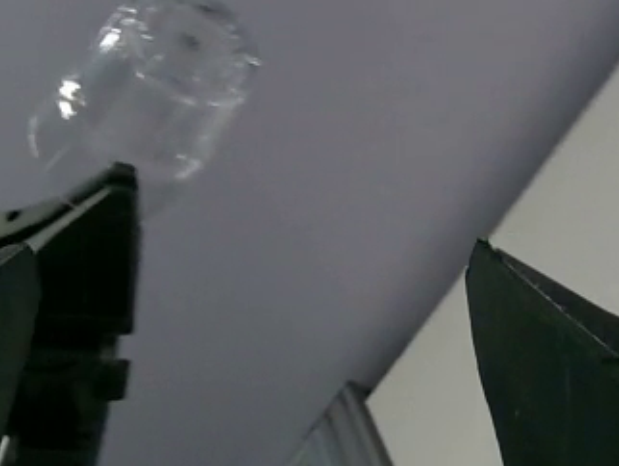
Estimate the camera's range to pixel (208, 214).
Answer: Estimated at 31.3 inches.
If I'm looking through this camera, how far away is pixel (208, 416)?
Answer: 35.3 inches, roughly.
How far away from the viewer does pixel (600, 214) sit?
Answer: Maybe 28.0 inches.
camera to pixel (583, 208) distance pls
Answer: Close to 28.8 inches.
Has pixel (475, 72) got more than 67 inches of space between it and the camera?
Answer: No
